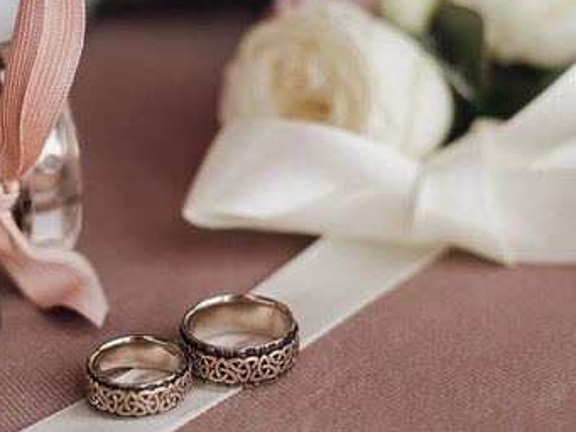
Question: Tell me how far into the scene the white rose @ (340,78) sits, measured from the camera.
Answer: 41.5 cm

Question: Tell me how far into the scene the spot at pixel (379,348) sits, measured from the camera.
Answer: 37.9 cm

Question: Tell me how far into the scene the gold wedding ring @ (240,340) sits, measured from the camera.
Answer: 38.7 cm

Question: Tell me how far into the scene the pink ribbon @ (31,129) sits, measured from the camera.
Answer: 37.2 cm

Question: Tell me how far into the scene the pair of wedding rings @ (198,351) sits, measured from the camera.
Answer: 36.5 cm

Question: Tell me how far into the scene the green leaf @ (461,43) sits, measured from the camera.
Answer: 43.9 cm

